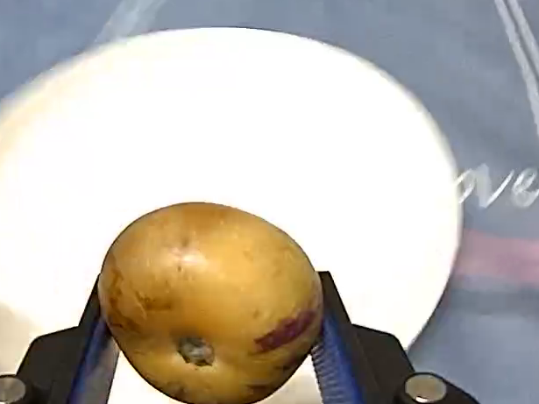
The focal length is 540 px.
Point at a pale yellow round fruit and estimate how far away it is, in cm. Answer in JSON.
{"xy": [208, 297], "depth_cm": 9.3}
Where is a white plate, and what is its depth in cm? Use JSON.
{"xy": [291, 131], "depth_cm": 31.0}
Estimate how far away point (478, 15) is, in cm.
37.7
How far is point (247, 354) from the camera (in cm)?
9.5
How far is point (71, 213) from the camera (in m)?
0.286
